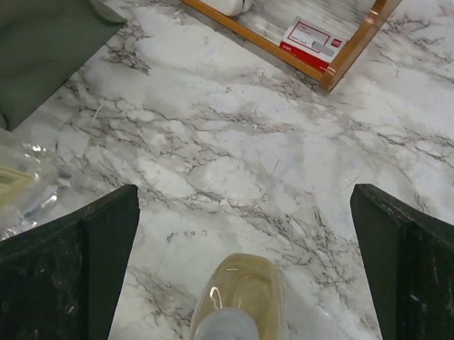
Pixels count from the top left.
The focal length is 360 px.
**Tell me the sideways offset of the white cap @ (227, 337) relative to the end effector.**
0.010m left, more or less.

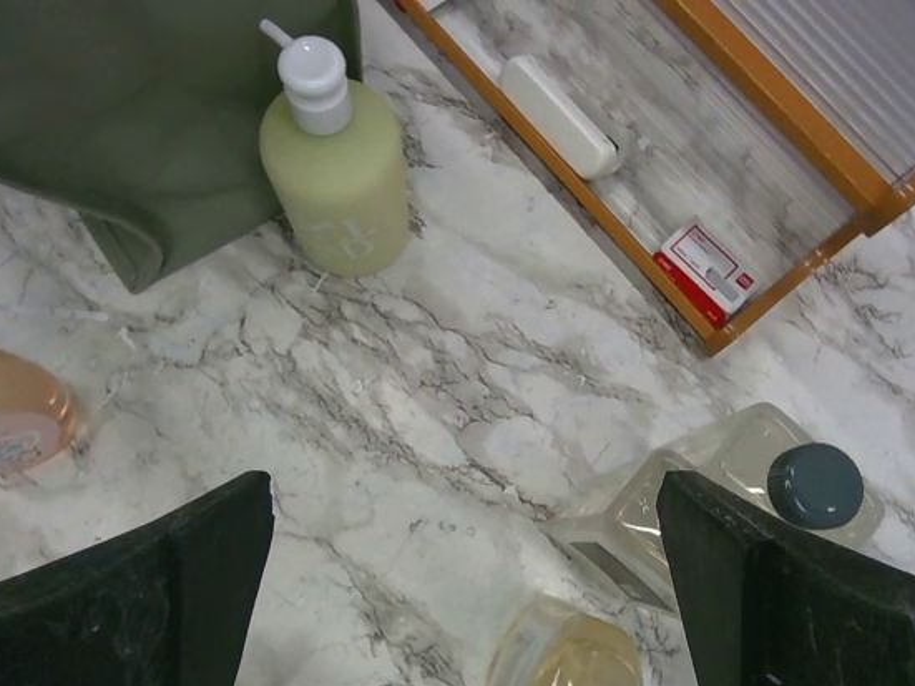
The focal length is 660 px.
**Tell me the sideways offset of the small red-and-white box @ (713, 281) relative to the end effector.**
0.161m right, more or less.

